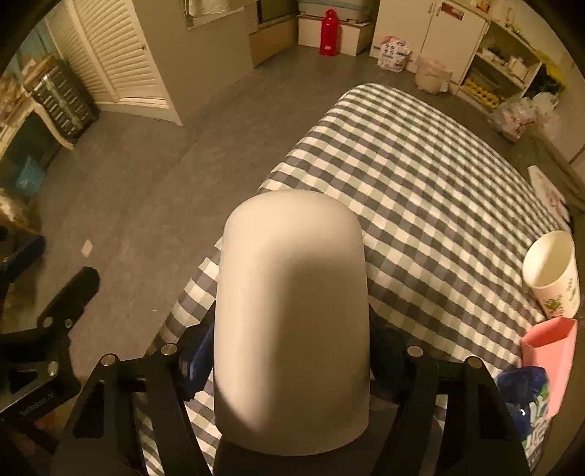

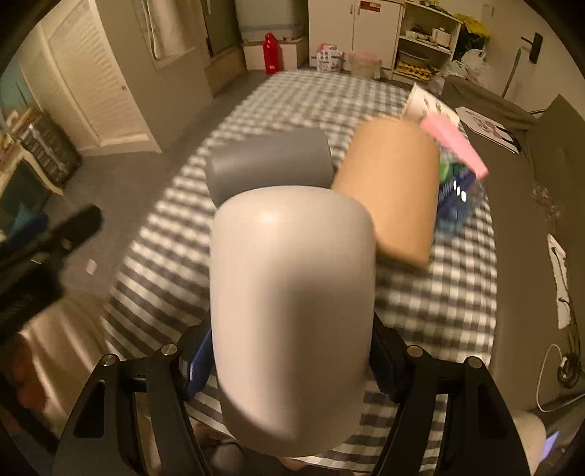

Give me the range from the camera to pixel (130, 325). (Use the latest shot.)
6.6 inches
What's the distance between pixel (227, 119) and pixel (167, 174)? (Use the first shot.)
14.8 inches
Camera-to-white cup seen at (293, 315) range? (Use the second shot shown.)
2.6 inches
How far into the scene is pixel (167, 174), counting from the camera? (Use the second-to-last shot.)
31.2 inches
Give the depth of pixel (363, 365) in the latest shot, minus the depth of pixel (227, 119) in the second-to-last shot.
-32.1 inches
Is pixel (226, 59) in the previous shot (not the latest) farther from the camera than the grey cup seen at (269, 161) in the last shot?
yes
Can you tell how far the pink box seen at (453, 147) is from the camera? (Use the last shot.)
7.4 inches
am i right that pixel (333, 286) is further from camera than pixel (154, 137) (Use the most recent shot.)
no
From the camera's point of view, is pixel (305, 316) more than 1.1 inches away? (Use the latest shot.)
yes
